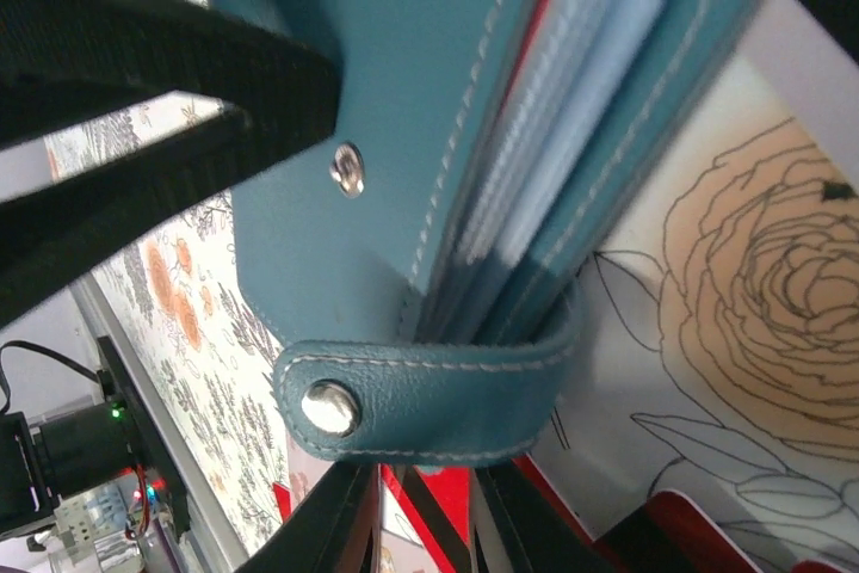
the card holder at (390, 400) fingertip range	2.9 cm.
